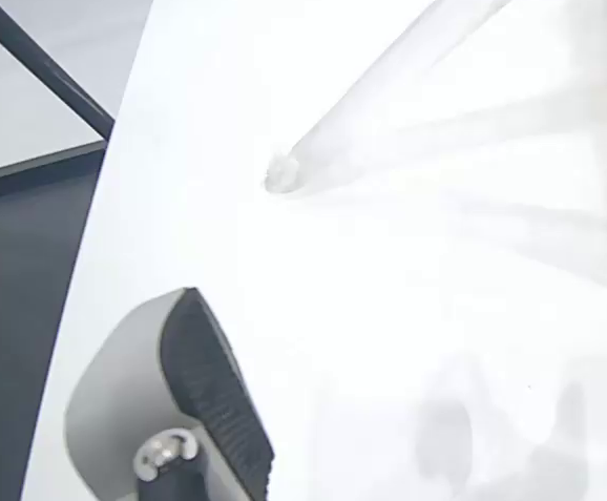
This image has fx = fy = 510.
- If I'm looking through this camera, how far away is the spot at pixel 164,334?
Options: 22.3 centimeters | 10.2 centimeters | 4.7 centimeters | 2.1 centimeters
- 10.2 centimeters
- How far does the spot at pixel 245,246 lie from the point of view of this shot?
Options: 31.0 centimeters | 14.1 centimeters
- 31.0 centimeters
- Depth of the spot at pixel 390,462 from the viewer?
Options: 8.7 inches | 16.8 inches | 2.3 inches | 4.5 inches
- 8.7 inches
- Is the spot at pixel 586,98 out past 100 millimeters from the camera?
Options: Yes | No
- Yes
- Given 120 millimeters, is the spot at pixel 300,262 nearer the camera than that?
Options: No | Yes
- No
